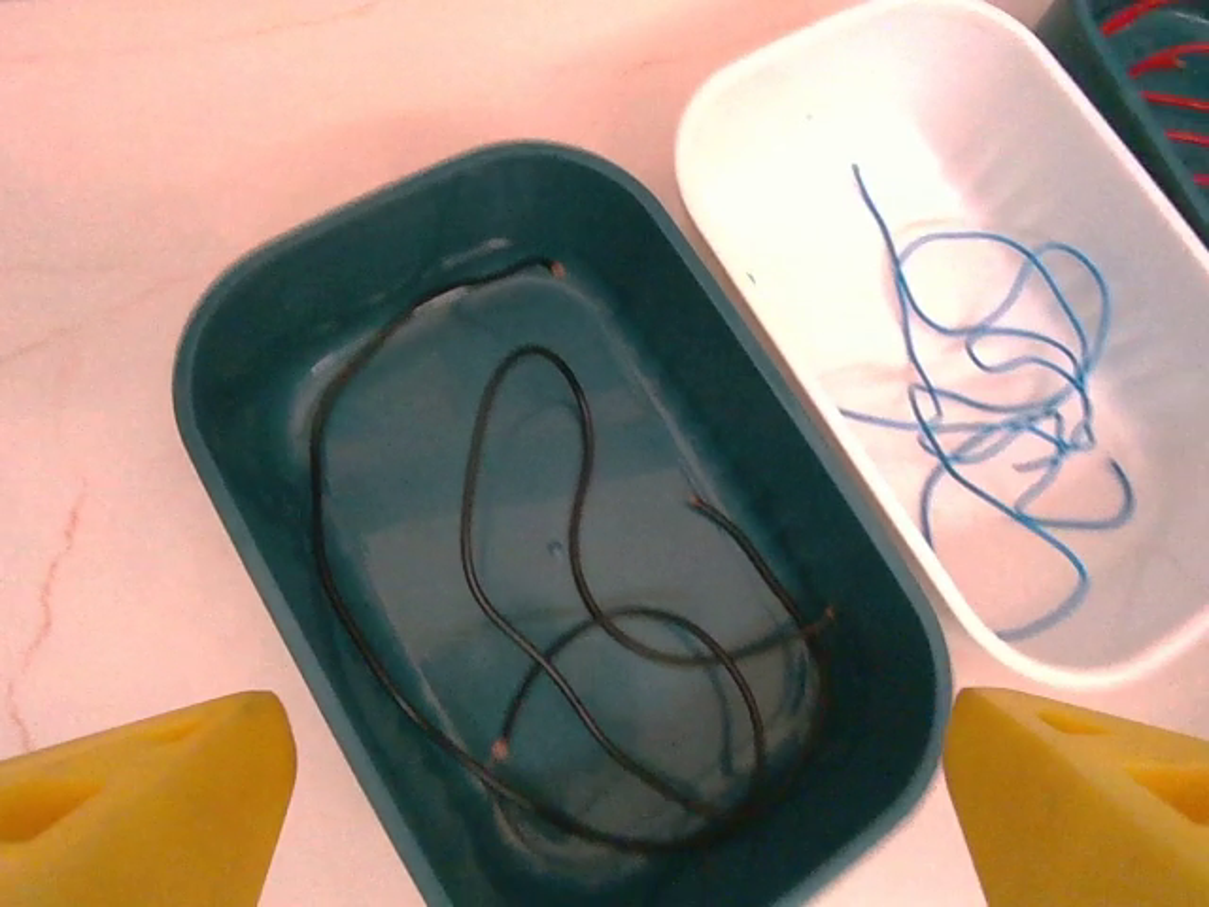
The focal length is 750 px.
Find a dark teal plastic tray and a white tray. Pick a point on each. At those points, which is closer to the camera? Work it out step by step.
Dark teal plastic tray: pixel (699, 416), depth ≈ 28.3 cm
White tray: pixel (968, 131), depth ≈ 31.7 cm
Compare the depths: 28.3 < 31.7
Answer: dark teal plastic tray
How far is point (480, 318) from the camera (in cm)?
29.2
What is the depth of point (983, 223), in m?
0.33
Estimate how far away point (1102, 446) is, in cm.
31.4
